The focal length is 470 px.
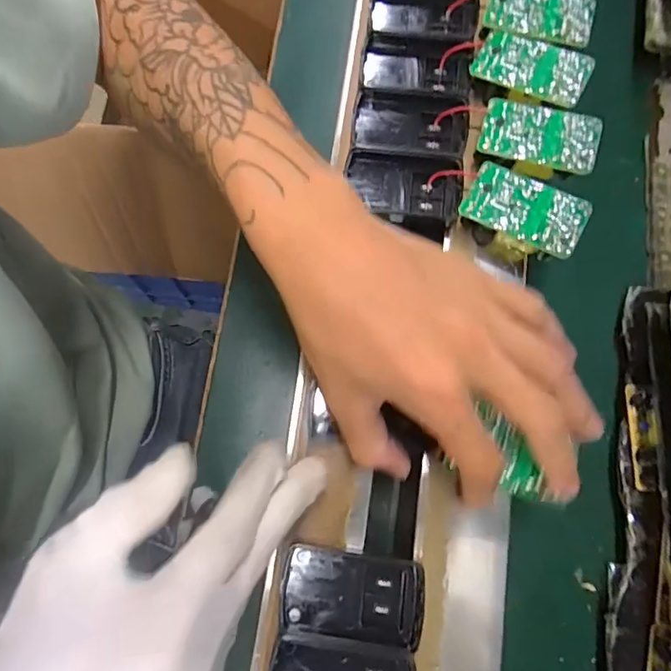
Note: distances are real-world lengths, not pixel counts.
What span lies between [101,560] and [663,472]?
11.29 inches

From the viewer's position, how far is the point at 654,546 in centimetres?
27.8

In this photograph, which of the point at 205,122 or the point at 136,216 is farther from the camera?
the point at 136,216

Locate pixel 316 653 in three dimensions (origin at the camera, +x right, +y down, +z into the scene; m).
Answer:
(-0.010, 0.160, 0.227)

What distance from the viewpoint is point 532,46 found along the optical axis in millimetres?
300

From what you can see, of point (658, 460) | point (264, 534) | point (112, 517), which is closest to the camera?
point (112, 517)

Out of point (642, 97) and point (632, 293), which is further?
point (642, 97)

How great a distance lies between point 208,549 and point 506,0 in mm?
352

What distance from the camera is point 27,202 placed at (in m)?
0.455

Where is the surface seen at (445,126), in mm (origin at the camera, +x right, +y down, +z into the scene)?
(69, -132, 311)

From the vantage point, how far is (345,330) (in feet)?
0.634

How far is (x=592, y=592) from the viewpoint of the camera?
289 mm

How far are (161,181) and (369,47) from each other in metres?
0.235

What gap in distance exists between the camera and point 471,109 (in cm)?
29.6

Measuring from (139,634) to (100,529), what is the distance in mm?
41

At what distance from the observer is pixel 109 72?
0.260 metres

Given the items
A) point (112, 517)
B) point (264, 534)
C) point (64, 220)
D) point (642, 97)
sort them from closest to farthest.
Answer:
1. point (112, 517)
2. point (264, 534)
3. point (642, 97)
4. point (64, 220)

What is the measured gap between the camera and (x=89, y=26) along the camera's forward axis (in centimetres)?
23.8

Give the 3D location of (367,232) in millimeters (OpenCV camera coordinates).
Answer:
(13, -44, 207)

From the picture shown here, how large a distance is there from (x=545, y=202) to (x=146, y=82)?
22.4 centimetres

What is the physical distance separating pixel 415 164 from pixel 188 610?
0.868ft

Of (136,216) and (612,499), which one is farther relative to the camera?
(136,216)

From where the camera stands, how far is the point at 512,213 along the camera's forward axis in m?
0.271
